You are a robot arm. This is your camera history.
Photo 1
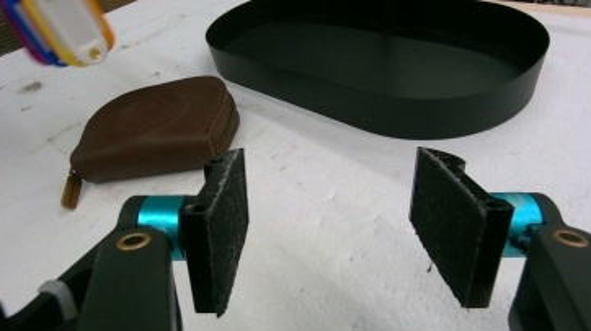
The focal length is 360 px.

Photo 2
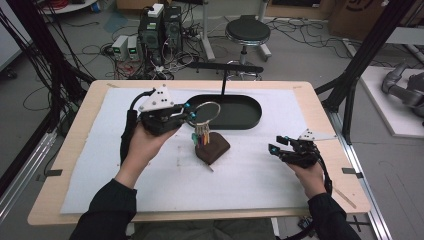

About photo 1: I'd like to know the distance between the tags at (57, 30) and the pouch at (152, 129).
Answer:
Straight line: 74 mm.
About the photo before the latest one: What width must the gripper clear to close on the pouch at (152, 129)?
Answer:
Maybe 109 mm.
